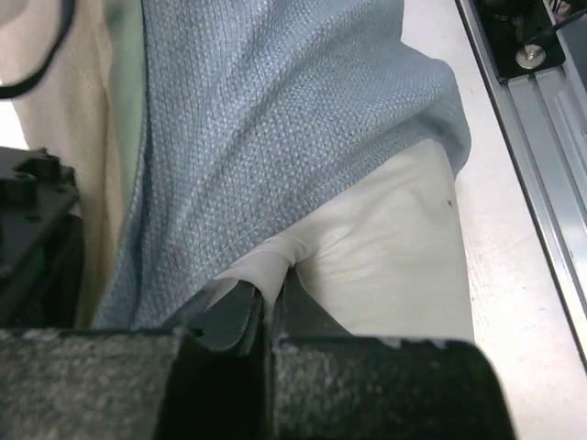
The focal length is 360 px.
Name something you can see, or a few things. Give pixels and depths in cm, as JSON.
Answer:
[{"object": "pillowcase", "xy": [276, 119], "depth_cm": 13.6}, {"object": "pillow", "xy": [386, 247], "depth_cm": 15.3}]

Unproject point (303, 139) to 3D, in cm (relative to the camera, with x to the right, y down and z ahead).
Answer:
(0.4, -3.1, 13.5)

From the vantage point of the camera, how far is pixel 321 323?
0.082m

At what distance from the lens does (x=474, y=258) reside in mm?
384

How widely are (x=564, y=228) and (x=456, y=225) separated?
0.272 m

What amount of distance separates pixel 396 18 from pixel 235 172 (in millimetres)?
112

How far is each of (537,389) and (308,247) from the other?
1.149ft

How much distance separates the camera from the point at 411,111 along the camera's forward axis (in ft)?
0.524

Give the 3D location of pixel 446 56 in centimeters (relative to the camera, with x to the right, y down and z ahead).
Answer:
(18.7, -20.3, 43.2)

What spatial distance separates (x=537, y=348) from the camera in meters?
0.357

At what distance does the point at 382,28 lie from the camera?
16.4 cm

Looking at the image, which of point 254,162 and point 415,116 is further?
point 415,116

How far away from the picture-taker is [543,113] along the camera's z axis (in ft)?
1.299

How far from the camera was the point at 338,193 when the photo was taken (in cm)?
14.3

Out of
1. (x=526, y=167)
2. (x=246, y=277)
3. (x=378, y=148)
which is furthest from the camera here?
(x=526, y=167)

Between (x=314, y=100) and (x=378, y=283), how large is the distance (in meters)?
0.079

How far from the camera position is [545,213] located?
37.8 cm

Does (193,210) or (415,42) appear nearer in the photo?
(193,210)
